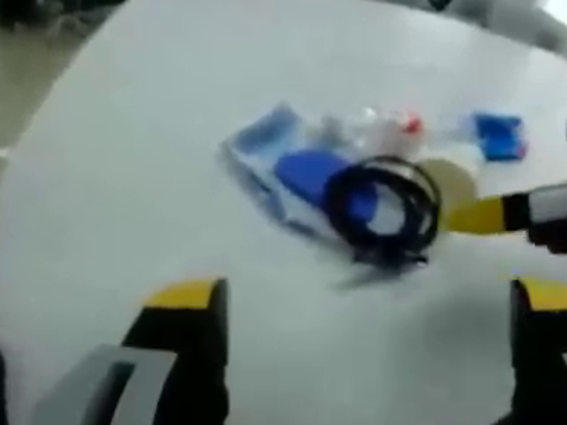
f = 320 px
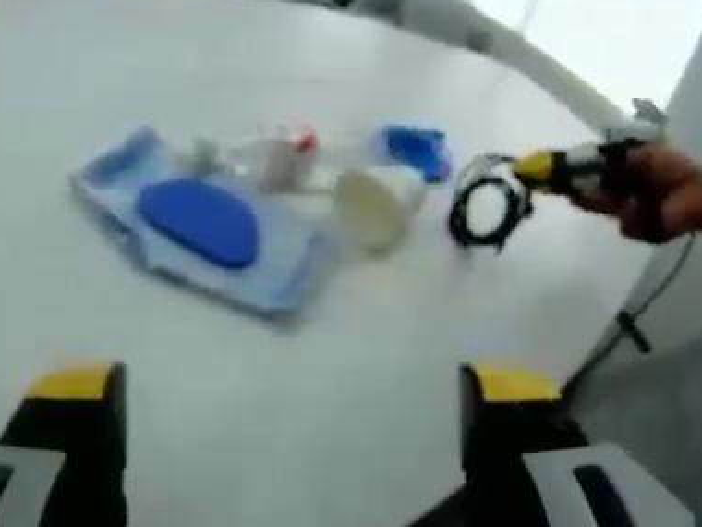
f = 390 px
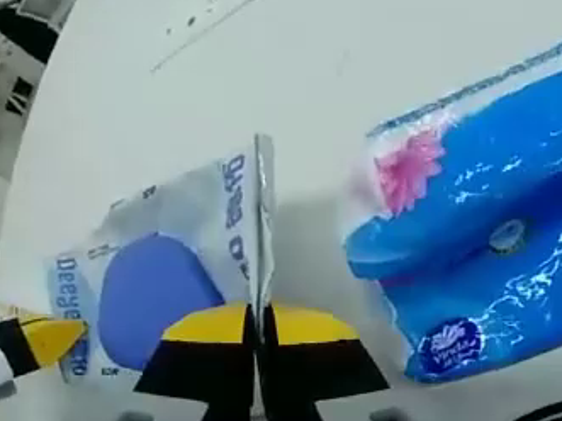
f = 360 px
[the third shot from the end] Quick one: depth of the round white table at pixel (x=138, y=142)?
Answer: 13.3 in
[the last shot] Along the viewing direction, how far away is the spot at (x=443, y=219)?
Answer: 3.5 in
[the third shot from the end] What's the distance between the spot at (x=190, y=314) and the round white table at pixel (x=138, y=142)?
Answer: 11.6 in
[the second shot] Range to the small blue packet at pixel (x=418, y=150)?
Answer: 19.7 in
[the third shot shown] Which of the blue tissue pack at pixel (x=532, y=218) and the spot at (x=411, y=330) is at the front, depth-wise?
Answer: the blue tissue pack at pixel (x=532, y=218)
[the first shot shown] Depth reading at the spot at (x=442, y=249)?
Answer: 11.5 in
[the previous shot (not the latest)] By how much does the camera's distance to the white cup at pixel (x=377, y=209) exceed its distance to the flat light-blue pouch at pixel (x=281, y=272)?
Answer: 2.0 in
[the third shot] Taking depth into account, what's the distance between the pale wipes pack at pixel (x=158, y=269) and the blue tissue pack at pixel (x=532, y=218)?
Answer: 6.5 in
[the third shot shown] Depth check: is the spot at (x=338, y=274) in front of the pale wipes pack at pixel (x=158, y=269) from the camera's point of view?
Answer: yes
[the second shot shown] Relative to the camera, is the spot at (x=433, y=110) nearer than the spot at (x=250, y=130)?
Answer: no
